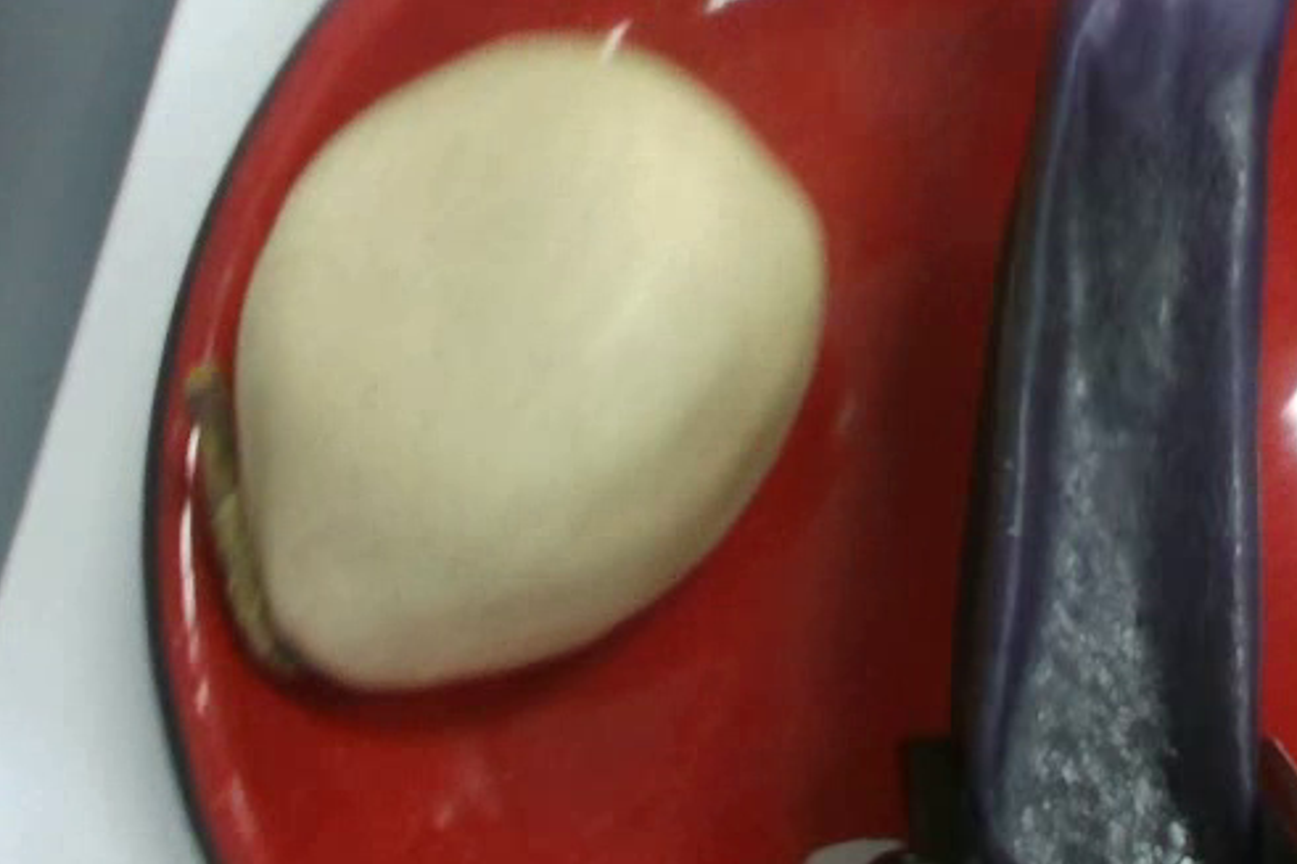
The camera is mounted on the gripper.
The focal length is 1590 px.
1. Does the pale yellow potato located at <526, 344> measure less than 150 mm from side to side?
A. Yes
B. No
A
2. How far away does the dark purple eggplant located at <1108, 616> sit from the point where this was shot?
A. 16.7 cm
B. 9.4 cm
A
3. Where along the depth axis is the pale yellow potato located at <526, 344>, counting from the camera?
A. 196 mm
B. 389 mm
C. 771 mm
A
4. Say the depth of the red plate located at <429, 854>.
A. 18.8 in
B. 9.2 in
B
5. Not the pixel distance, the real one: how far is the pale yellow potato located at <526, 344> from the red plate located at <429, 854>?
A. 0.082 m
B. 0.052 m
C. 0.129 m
A
